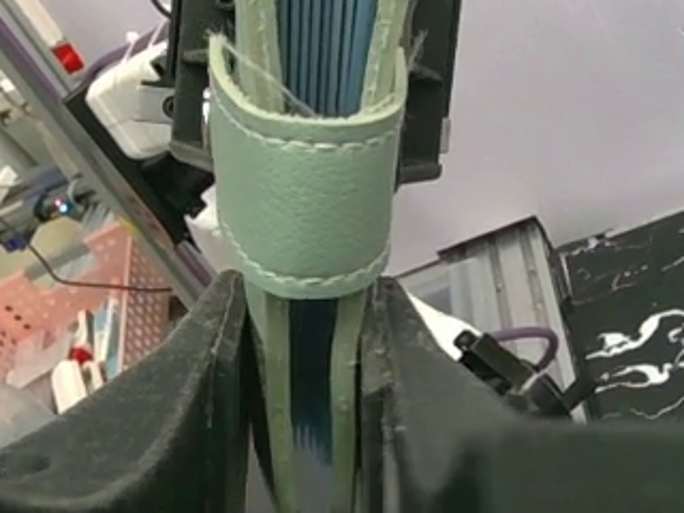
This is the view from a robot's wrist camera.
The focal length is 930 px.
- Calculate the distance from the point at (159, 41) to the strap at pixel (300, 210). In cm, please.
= 43.0
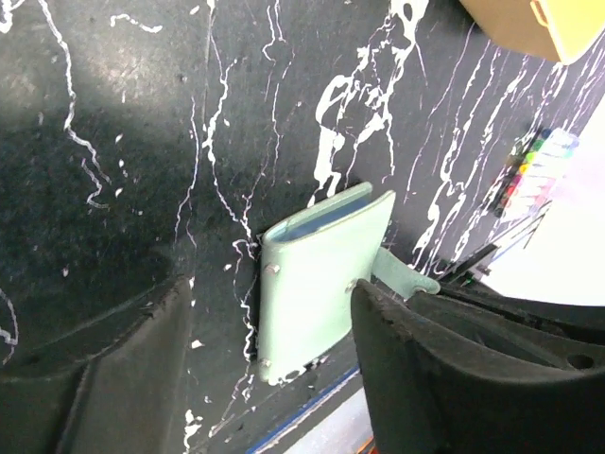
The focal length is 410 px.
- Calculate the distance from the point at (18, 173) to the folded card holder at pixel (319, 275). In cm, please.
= 14.9
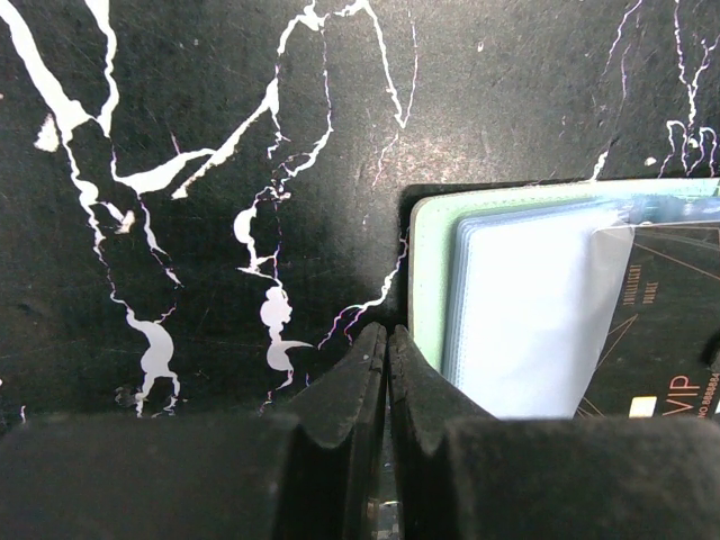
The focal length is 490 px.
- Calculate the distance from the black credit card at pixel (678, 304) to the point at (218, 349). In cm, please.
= 14.2
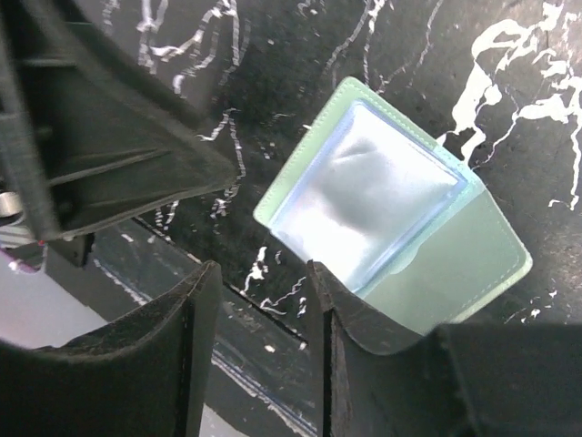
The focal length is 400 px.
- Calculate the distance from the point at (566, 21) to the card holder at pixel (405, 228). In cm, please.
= 11.3
